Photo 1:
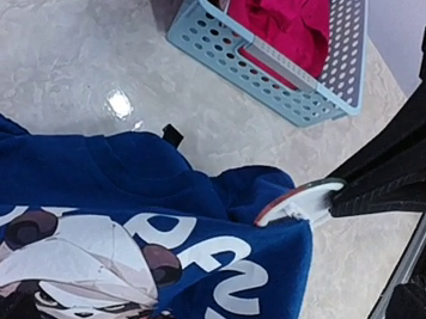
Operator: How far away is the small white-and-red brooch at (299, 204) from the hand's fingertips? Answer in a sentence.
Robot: The small white-and-red brooch at (299, 204) is 7.4 cm away.
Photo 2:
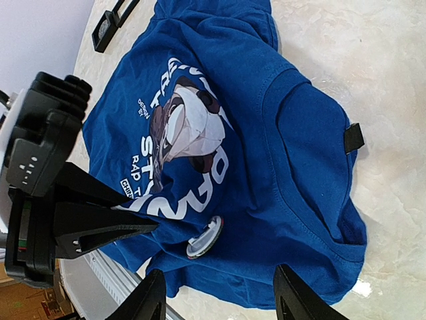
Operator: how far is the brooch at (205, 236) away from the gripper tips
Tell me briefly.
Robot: Around 7.2 cm, I'd say.
